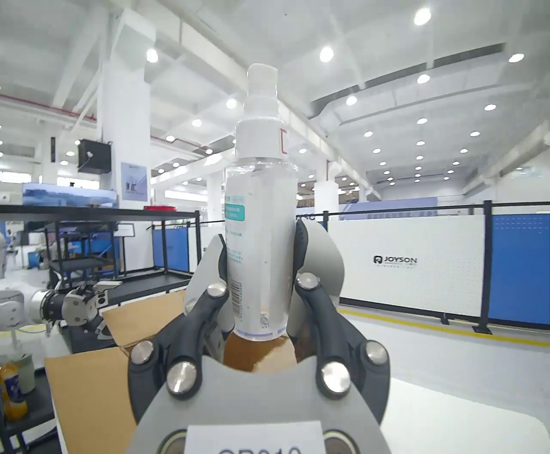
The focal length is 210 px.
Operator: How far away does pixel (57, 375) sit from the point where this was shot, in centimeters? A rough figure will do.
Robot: 30cm
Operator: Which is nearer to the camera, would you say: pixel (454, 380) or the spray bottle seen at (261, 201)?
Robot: The spray bottle seen at (261, 201)
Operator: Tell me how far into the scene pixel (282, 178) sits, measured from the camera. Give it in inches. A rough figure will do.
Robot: 4in
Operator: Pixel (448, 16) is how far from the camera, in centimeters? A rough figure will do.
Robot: 240cm
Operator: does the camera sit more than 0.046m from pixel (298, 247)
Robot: Yep
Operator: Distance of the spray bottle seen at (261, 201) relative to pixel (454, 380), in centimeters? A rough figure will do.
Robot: 191cm
